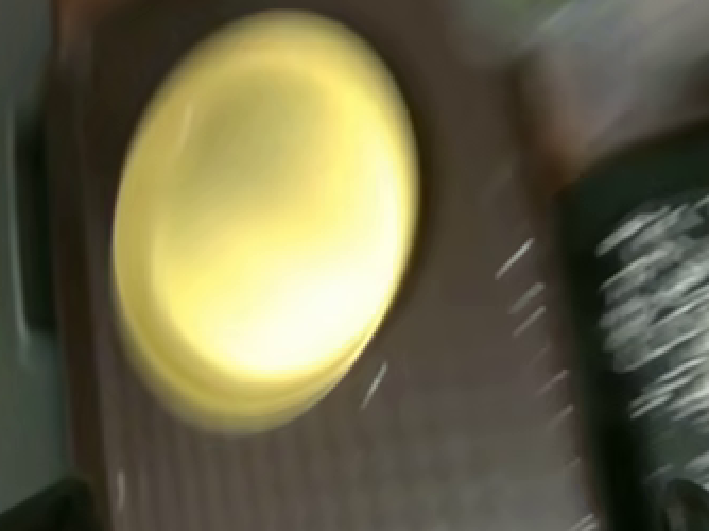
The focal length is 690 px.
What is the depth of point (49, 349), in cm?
41.4
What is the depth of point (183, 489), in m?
0.36
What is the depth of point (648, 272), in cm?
24.7
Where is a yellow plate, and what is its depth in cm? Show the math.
Pixel: (270, 179)
Endpoints: (223, 427), (306, 13)
Apparent size = √((306 - 223)² + (427 - 13)²) = 422 px
Actual size ≈ 21.0 cm
Distance = focal length × actual size / apparent size = 690 × 21.0 / 422 = 34.3 cm
